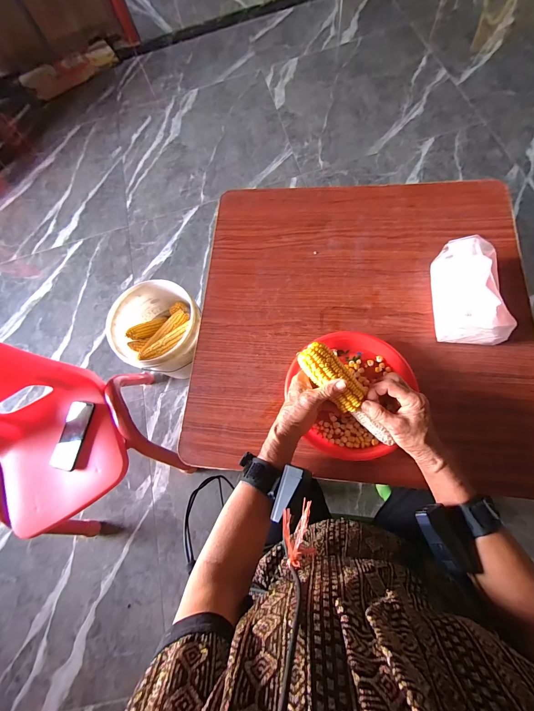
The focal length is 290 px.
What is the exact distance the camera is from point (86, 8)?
1.64 m

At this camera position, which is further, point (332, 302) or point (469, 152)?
point (469, 152)

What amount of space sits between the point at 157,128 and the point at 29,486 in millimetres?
1668

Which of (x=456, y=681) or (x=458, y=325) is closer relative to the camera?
(x=456, y=681)

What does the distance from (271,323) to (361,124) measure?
1367mm

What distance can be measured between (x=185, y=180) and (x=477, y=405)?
56.38 inches

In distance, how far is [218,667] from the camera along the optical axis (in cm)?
22.5

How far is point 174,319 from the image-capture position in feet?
2.88

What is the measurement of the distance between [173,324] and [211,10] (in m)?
2.13

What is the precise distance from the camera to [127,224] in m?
1.25

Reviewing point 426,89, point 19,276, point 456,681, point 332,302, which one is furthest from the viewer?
point 426,89

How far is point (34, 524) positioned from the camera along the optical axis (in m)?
0.60

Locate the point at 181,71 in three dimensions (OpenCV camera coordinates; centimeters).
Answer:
(-48.7, -162.2, 162.9)

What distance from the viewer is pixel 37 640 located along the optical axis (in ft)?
2.49

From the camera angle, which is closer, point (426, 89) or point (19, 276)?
point (19, 276)

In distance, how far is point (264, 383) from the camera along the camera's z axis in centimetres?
50.5

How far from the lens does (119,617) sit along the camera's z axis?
774 millimetres

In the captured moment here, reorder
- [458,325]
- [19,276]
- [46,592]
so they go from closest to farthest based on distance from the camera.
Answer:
[458,325] < [46,592] < [19,276]

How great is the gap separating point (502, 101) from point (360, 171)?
2.781 feet

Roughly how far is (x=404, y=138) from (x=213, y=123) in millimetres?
927

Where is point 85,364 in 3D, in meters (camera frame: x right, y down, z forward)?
(-0.645, 0.033, 1.017)

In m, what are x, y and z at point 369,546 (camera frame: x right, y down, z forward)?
(0.138, 0.256, 0.383)

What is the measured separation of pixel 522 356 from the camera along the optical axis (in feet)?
1.55
